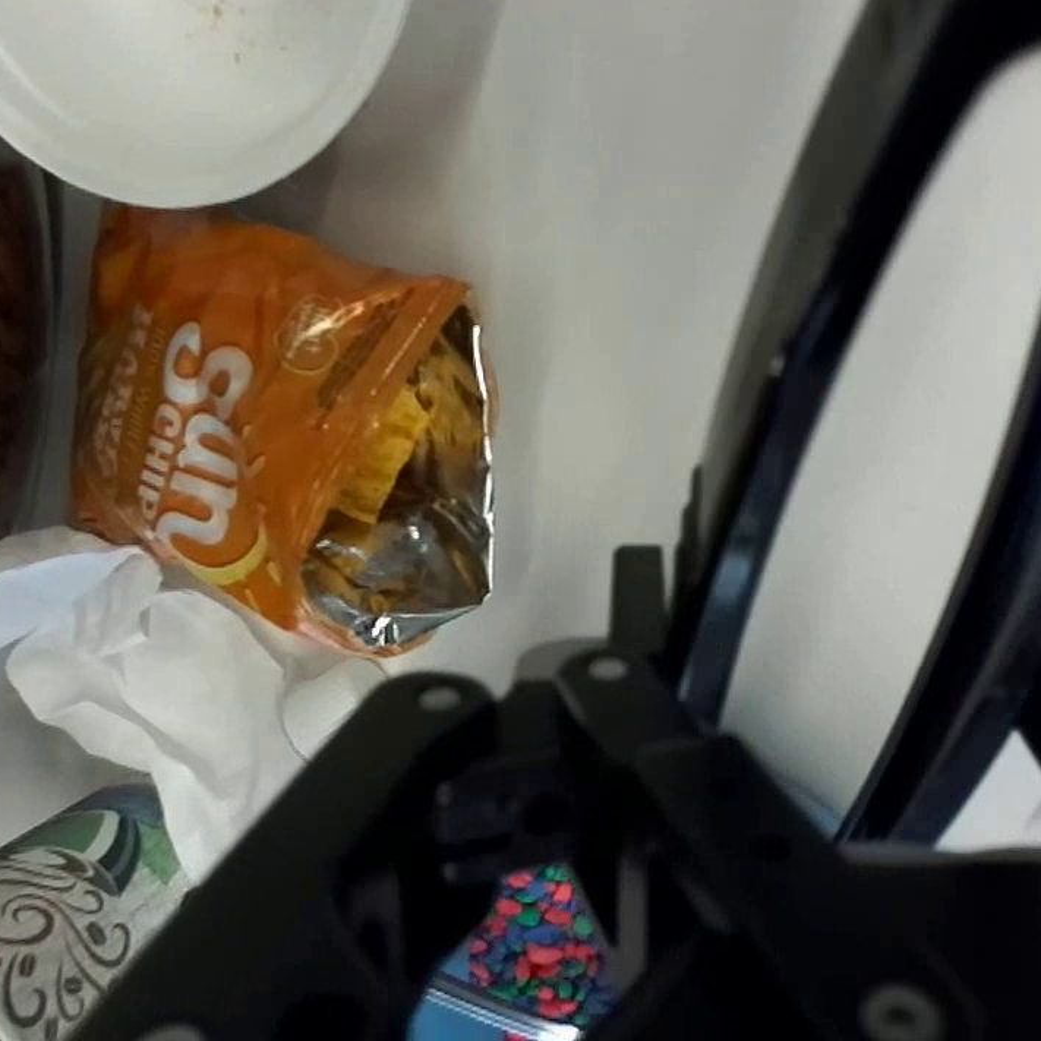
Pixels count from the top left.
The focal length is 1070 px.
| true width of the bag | 12.3 cm |
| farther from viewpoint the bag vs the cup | the cup |
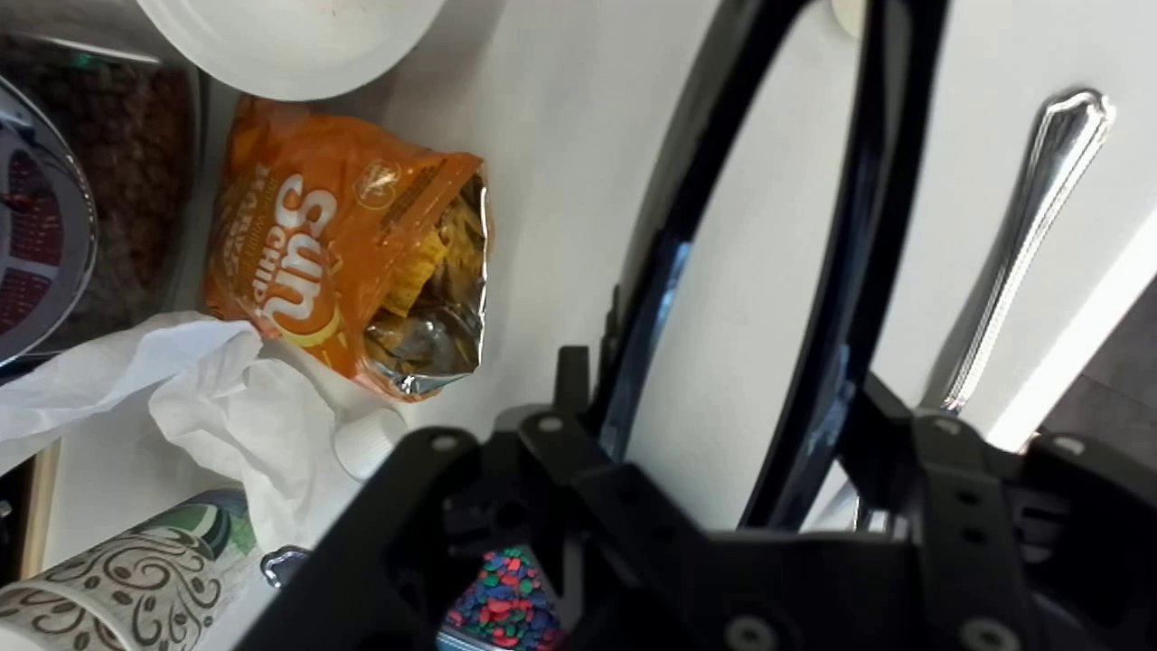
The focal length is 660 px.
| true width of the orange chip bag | 12.3 cm |
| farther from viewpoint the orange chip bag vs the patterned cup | the patterned cup |
